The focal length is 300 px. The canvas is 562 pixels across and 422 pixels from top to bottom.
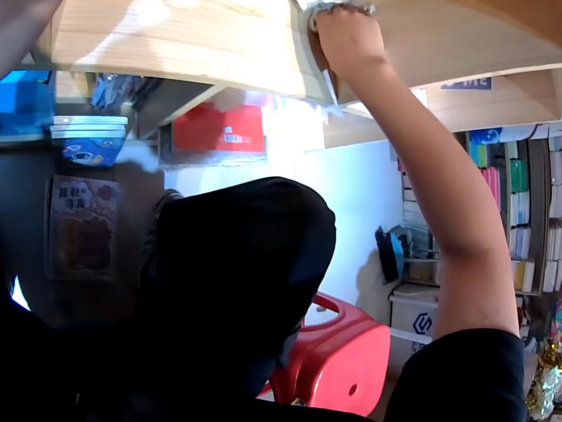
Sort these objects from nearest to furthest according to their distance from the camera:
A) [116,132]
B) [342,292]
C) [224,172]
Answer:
[116,132] → [224,172] → [342,292]

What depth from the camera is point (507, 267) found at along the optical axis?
0.810 feet

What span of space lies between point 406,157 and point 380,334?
0.438 m

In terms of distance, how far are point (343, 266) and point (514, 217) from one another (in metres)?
0.899

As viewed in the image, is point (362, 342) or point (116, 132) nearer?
point (116, 132)

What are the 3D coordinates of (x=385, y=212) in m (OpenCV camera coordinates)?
(0.531, 0.013, 1.458)

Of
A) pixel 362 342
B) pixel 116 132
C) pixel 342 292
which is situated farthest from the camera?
pixel 342 292

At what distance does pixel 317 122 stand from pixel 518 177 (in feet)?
3.364

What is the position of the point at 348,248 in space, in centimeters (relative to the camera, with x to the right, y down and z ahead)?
(29.6, 16.5, 128.9)

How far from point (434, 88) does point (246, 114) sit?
497 mm

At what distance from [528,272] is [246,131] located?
4.535 feet

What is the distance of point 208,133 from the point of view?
0.559 meters

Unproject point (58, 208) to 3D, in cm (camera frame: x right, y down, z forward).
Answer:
(-43.5, 0.1, 46.8)

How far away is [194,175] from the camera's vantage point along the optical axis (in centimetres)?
77.7

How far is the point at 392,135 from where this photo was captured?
31.1 cm

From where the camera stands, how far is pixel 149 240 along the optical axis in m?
0.648

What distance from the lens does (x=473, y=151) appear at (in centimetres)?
121.6

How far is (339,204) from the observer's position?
1.265 metres

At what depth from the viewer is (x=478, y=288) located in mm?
234

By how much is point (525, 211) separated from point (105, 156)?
1661mm

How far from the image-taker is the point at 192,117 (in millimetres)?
530

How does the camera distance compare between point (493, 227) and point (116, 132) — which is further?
point (116, 132)

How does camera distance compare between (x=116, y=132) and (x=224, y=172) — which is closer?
(x=116, y=132)
